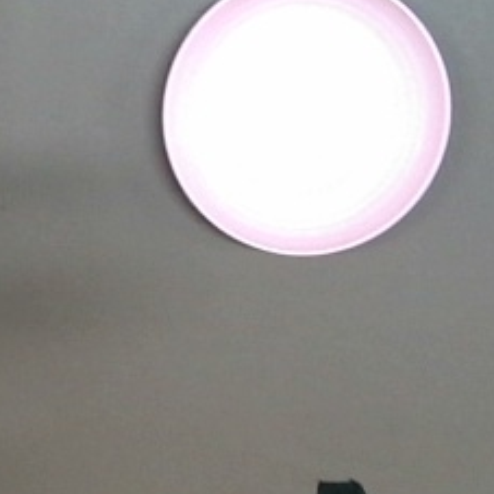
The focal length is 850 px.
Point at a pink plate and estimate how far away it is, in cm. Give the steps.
Position in the image: (305, 99)
Edge pixels: (164, 112), (449, 112)
Size in the image = 449 - 164 = 285 px
Physical size ≈ 19.7 cm
Distance from the camera = focal length * physical size / size in the image = 850 * 19.7 / 285 = 58.8 cm
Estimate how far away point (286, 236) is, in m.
0.60
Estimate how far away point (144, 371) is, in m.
0.63
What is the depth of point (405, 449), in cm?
63.5
